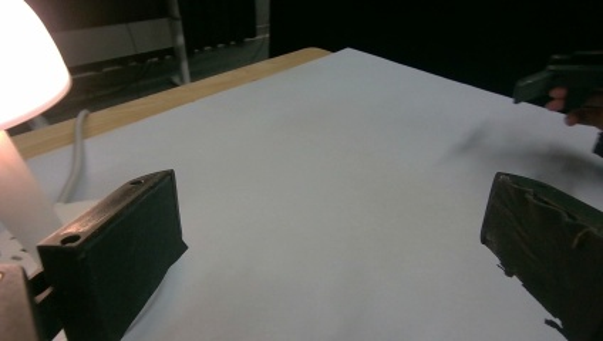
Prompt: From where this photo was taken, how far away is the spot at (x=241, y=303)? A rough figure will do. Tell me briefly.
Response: The estimated depth of the spot at (x=241, y=303) from the camera is 21 cm.

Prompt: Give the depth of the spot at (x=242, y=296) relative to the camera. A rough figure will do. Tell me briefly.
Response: The distance between the lens and the spot at (x=242, y=296) is 22 cm.

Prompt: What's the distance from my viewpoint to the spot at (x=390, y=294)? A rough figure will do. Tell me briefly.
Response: From the lens, the spot at (x=390, y=294) is about 23 cm away.

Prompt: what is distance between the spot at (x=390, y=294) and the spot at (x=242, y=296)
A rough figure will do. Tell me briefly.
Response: The spot at (x=390, y=294) and the spot at (x=242, y=296) sit about 11 cm from each other.

